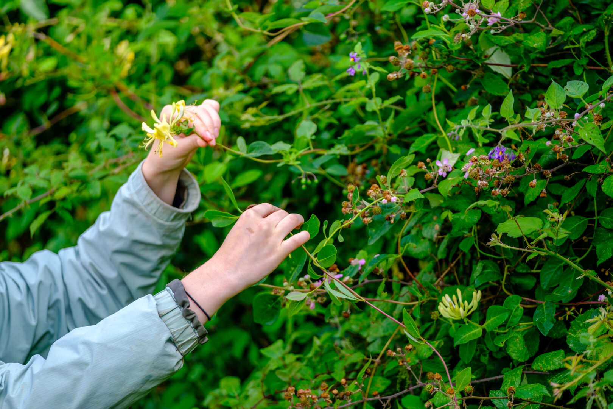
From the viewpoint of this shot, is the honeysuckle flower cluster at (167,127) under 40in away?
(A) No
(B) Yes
B
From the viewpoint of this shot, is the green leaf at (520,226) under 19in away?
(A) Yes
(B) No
B
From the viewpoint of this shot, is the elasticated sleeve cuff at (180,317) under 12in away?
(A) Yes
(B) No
B
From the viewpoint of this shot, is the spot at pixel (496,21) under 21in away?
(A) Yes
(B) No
B
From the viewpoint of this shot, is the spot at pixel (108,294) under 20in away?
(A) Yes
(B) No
B
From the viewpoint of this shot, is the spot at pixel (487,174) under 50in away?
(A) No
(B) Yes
B
